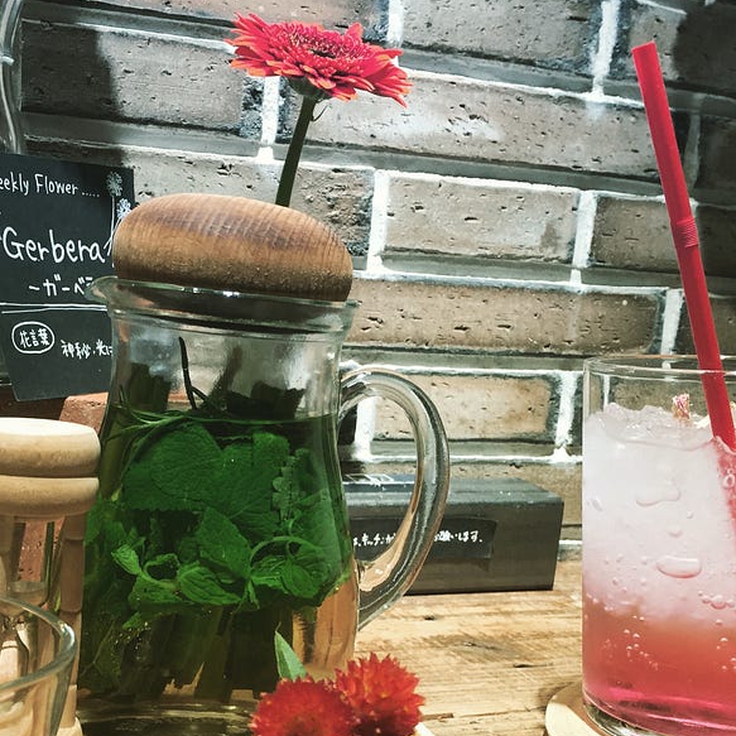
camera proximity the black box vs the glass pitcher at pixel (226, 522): The glass pitcher.
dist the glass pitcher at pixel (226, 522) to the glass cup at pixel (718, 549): 14 centimeters.
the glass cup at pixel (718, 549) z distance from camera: 45 centimeters.
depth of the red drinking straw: 45 centimeters.
